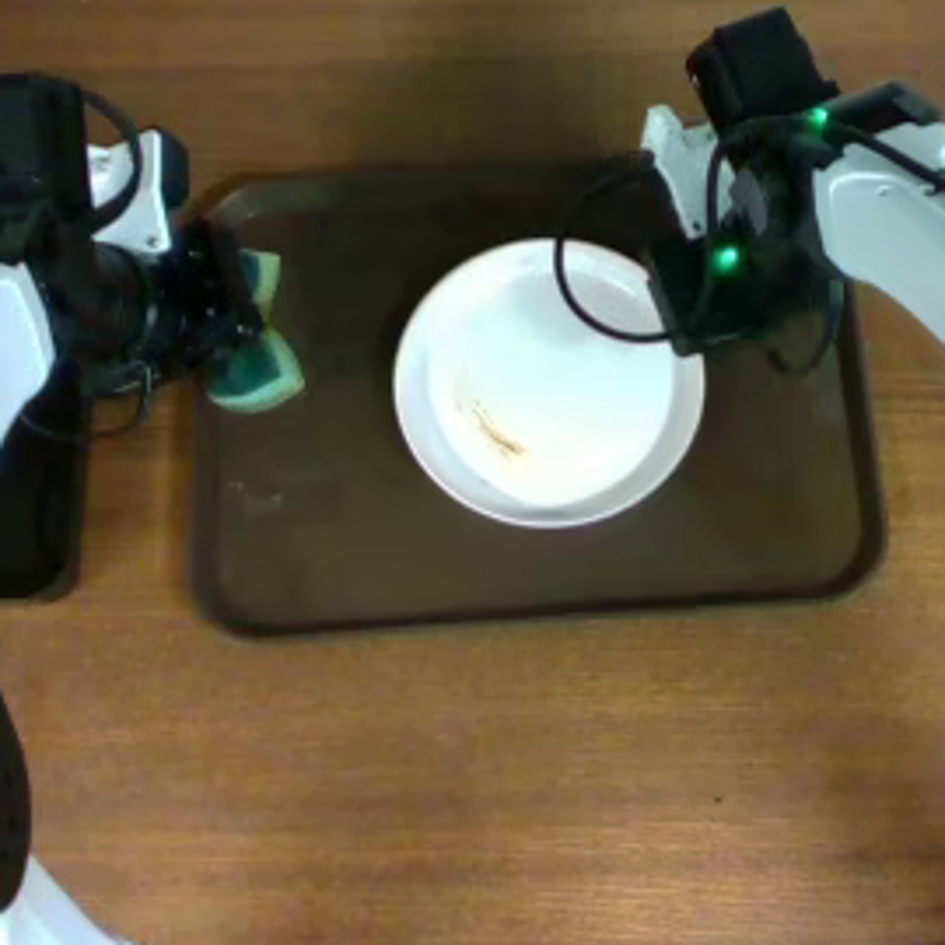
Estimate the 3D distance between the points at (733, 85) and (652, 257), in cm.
11.4
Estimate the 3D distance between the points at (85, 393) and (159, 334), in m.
0.071
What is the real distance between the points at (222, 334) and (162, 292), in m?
0.036
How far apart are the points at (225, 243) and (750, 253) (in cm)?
27.0
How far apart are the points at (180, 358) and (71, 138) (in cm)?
12.9
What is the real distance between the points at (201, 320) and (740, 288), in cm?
28.1
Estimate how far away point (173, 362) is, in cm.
81.3
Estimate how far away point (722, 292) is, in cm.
86.6
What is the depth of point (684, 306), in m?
0.867
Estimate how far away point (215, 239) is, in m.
0.808
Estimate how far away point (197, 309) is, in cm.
81.0
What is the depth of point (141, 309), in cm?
77.1
